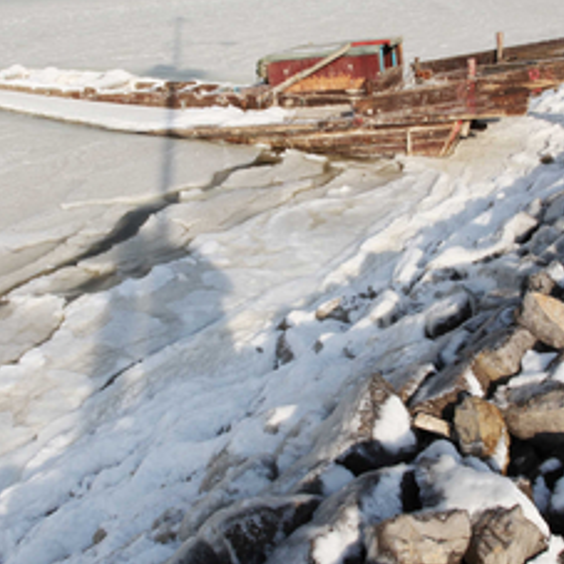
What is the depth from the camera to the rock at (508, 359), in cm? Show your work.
Opposite edges: (474, 375), (533, 335)
True size across the line of sight ≈ 32.3 cm
Size in pixels = √((533 - 474)² + (375 - 335)²) = 71 px
Focal length ≈ 680 px
Distance = focal length · true size / size in pixels = 680 · 32.3 / 71 = 309.4 cm
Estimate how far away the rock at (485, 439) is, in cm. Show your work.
Opposite edges: (466, 395), (502, 473)
True size across the line of sight ≈ 34.4 cm
Size in pixels = √((502 - 466)² + (473 - 395)²) = 86 px
Distance = focal length · true size / size in pixels = 680 · 34.4 / 86 = 272.0 cm
